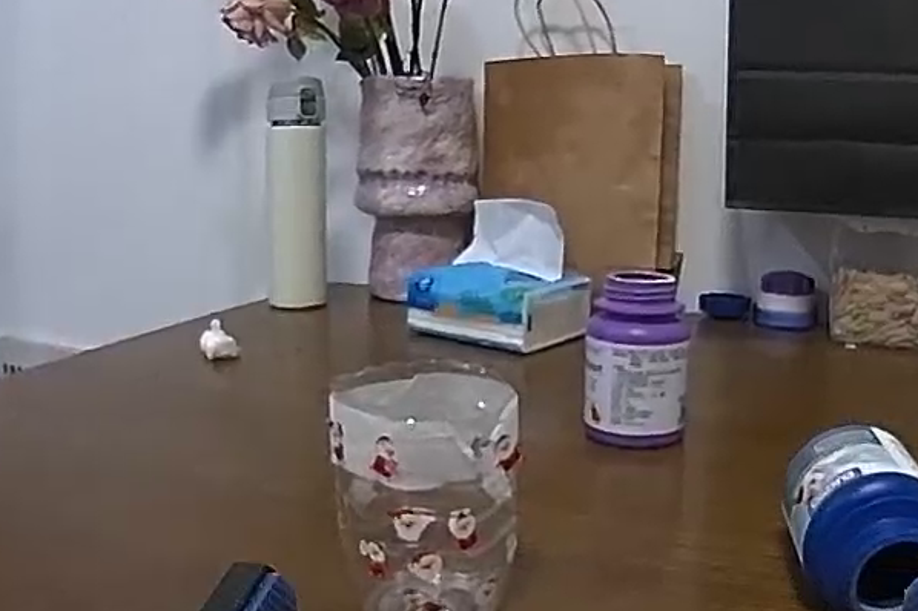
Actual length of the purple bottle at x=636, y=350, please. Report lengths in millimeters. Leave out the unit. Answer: 101
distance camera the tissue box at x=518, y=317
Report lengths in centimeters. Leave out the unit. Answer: 76.0
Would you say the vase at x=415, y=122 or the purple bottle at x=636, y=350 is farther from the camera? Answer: vase
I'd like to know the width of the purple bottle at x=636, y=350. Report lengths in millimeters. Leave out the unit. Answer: 58
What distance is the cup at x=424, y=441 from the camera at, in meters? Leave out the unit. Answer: 0.316
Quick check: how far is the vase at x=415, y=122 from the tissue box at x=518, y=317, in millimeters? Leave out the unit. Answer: 277
